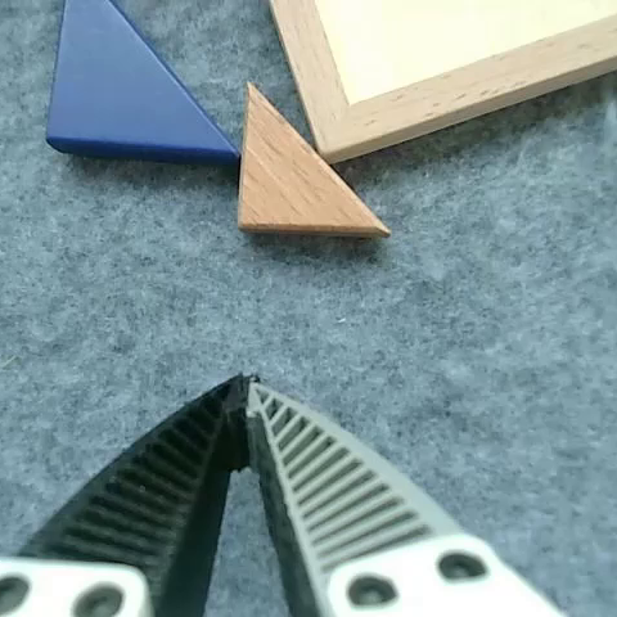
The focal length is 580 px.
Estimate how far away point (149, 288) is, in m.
0.142
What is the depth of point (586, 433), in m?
0.126
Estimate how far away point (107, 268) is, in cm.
14.4
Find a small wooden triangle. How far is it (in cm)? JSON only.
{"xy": [292, 187], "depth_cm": 13.0}
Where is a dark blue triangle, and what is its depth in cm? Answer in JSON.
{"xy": [118, 94], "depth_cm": 13.7}
